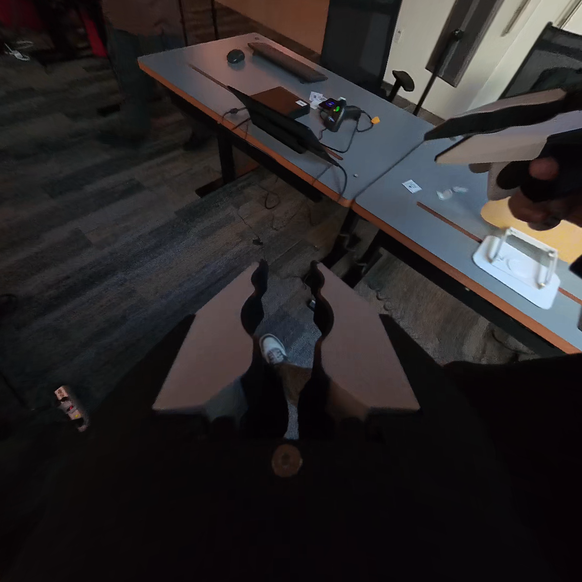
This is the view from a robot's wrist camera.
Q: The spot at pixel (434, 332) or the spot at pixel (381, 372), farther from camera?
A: spot at pixel (434, 332)
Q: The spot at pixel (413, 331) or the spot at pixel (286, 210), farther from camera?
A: spot at pixel (286, 210)
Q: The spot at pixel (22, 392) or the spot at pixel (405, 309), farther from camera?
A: spot at pixel (405, 309)
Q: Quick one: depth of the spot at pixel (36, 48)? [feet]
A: 8.1
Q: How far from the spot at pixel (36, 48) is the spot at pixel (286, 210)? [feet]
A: 10.6
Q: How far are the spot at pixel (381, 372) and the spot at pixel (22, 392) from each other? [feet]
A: 5.3
